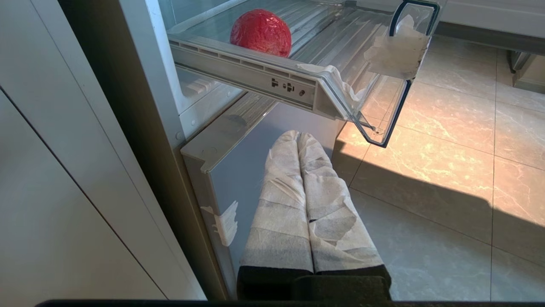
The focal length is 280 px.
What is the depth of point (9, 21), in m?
0.18
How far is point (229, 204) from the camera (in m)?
0.41
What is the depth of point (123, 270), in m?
0.37
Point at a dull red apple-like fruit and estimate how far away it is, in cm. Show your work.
Location: (260, 31)
Opposite edges: (234, 23), (291, 37)
Size in pixels = sqrt((291 - 234)**2 + (37 - 23)**2) = 59 px
True size ~ 7.1 cm
Distance from the camera = focal length * true size / size in pixels = 280 * 7.1 / 59 = 33.7 cm
